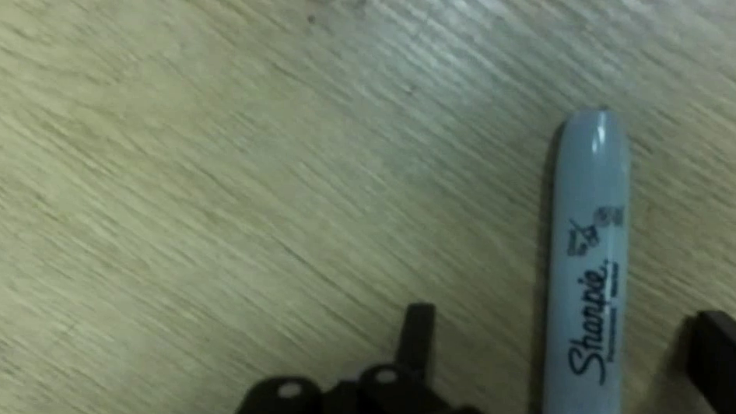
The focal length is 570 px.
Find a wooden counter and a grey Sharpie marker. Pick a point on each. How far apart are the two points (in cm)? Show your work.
Wooden counter: at (178, 194), depth ≈ 16.2 cm
Grey Sharpie marker: at (587, 271), depth ≈ 15.1 cm
Difference across the image ≈ 11.6 cm
Depth difference = 16.2 − 15.1 = 1.1 cm
Straight-line distance = √(difference across the image² + depth difference²) = √(11.6² + 1.1²) = 11.7 cm
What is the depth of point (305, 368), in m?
0.17
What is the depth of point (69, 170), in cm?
16.2
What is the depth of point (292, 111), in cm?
16.0
